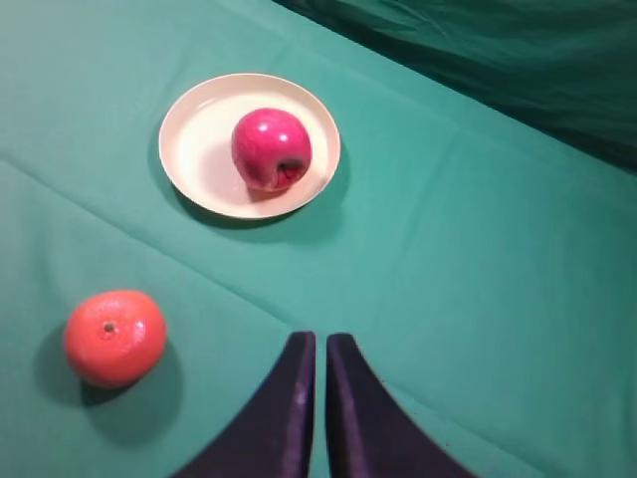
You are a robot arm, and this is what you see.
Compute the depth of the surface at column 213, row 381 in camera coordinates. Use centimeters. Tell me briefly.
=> 41.4 centimeters from the camera.
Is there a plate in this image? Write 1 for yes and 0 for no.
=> 1
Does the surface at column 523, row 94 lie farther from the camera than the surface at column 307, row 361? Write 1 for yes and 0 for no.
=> 1
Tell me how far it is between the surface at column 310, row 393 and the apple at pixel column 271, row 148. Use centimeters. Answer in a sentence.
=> The distance is about 35.5 centimeters.
